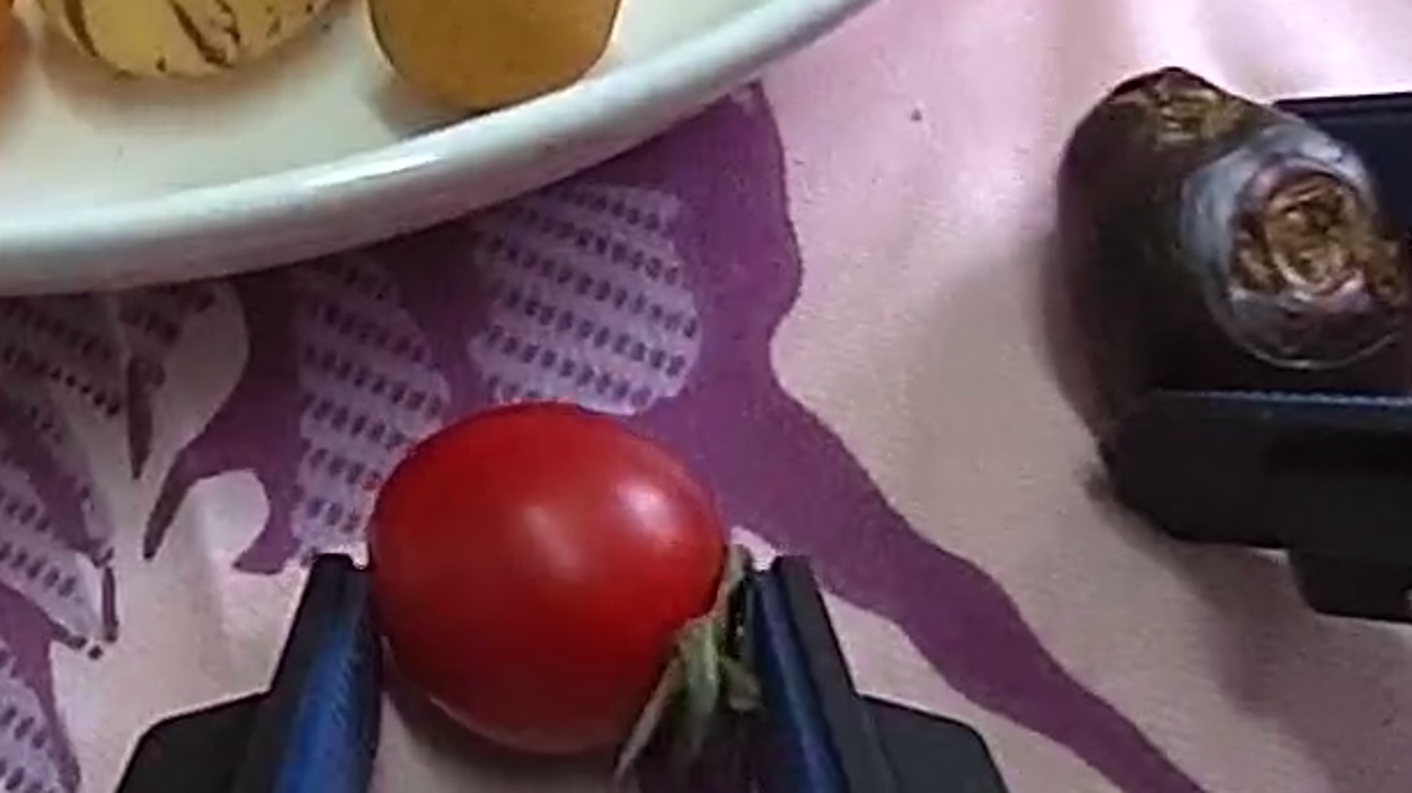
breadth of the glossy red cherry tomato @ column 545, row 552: 3 centimetres
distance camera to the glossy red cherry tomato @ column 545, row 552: 11 centimetres
